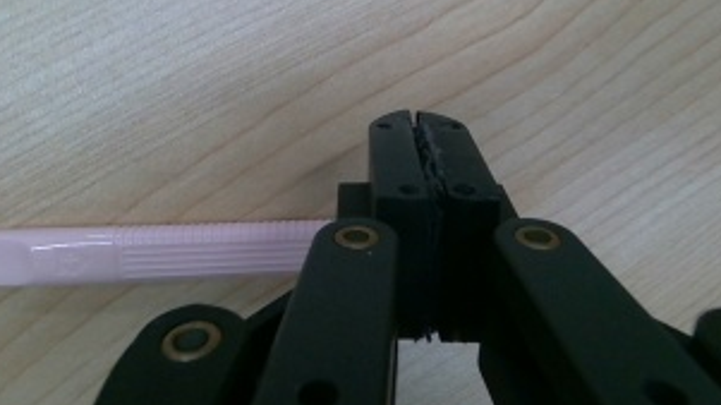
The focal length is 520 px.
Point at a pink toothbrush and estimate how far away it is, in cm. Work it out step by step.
Position in the image: (94, 252)
Endpoints: (91, 229), (93, 282)
Size in the image = √((93 - 91)² + (282 - 229)²) = 53 px
True size ≈ 1.2 cm
Distance from the camera = focal length × true size / size in the image = 520 × 1.2 / 53 = 11.8 cm
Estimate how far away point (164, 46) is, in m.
0.115
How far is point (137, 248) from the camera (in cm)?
11.9
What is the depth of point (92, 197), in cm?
11.6
